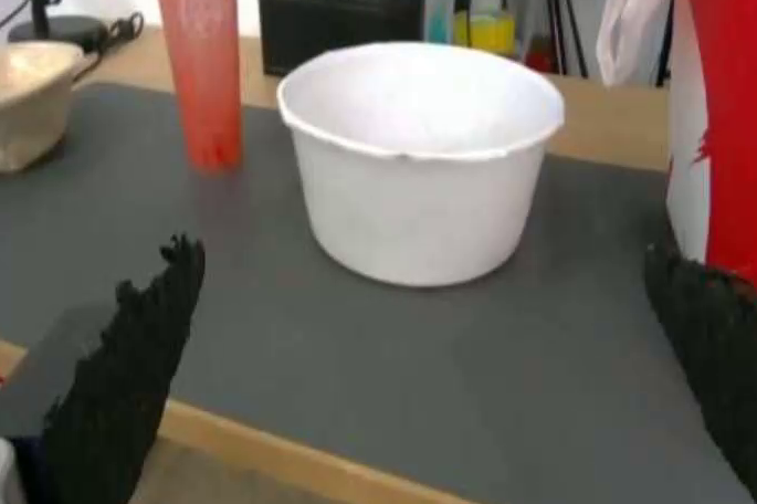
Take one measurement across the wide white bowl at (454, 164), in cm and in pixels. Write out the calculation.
Physical size: about 18.5 cm
Edge pixels: (297, 164), (542, 164)
Apparent size = 542 - 297 = 245 px
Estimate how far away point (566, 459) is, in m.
0.312
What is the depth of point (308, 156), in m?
0.401
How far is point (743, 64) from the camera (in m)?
0.268
